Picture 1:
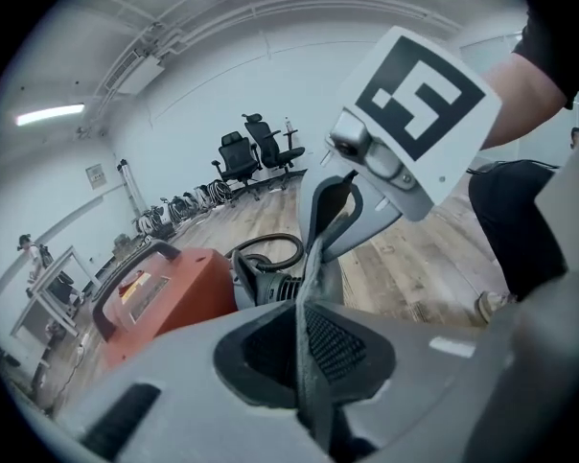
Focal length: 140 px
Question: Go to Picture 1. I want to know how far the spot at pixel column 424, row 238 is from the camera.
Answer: 57.0 centimetres

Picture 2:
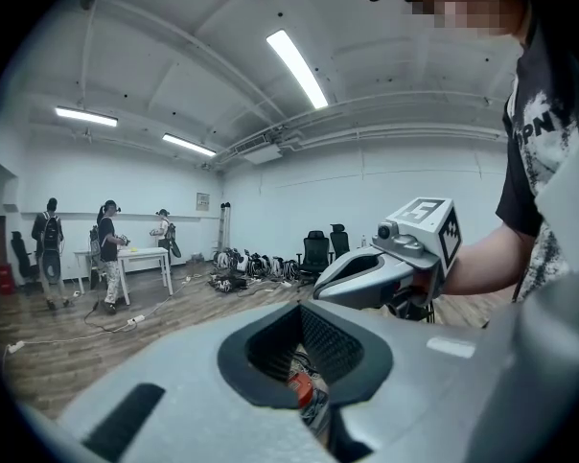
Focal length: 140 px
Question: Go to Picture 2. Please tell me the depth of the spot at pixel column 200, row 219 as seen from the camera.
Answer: 429.3 centimetres

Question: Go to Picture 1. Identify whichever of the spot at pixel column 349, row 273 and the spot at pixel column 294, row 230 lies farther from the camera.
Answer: The spot at pixel column 294, row 230

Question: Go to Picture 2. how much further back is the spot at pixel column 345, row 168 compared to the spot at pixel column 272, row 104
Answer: 62.7 centimetres

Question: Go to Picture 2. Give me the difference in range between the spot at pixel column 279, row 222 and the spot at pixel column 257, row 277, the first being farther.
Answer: 47.3 centimetres

